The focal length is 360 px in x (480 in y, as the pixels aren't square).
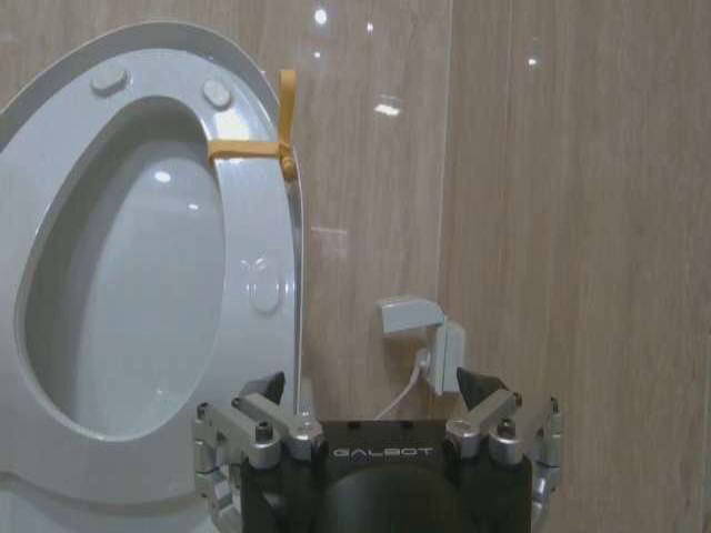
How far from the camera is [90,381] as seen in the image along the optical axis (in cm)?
40.6

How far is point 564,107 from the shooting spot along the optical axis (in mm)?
489

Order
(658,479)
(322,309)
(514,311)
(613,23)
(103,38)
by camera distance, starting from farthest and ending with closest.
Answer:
(322,309) > (514,311) > (103,38) > (613,23) > (658,479)

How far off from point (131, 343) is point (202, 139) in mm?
211

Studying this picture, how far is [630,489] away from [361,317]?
0.482 m

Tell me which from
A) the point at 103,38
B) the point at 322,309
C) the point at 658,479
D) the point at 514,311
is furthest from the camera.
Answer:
the point at 322,309

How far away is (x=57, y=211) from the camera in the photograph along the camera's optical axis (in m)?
0.396

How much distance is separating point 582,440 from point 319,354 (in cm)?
46.8

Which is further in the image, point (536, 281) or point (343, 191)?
point (343, 191)

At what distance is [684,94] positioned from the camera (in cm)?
32.7

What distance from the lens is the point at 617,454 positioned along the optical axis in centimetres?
38.1

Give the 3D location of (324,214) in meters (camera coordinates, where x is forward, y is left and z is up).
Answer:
(0.759, 0.071, 0.090)

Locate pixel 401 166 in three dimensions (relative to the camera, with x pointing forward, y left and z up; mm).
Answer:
(782, -92, 172)

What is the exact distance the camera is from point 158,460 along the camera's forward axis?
33.3 cm

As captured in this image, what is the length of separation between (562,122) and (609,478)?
1.102 ft

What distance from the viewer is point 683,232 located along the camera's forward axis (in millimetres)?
322

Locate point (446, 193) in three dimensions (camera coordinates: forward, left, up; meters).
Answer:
(0.787, -0.189, 0.128)

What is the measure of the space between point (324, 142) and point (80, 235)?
0.465 meters

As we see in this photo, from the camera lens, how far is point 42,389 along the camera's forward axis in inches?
14.53

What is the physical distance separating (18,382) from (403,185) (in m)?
0.644

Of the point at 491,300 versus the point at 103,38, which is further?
the point at 491,300

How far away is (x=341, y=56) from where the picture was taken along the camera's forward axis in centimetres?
78.7

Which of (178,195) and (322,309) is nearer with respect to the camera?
(178,195)
